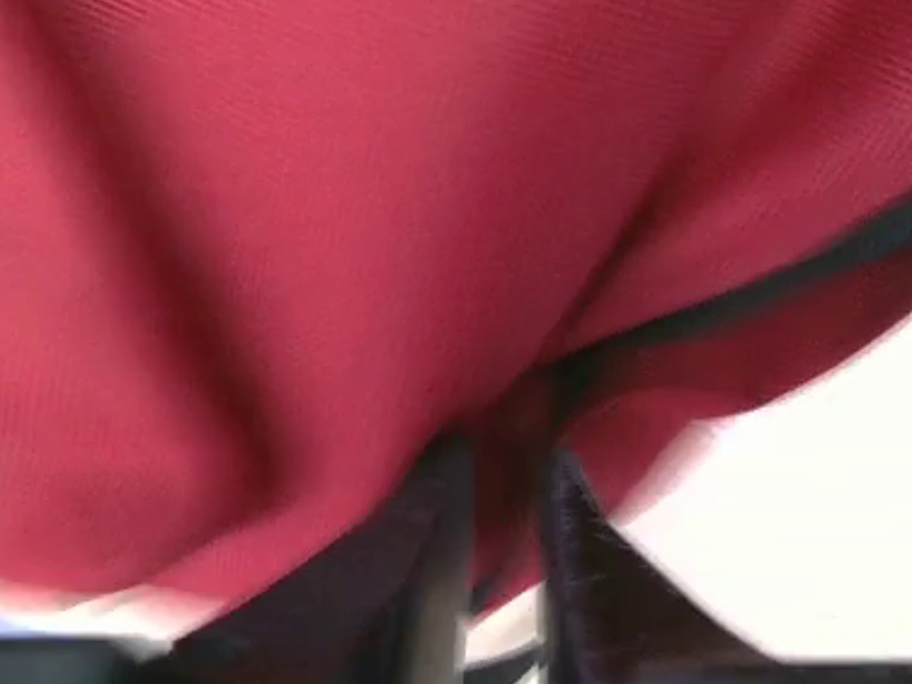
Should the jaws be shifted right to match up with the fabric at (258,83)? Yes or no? no
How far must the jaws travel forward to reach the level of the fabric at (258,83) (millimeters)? About 31 millimeters.
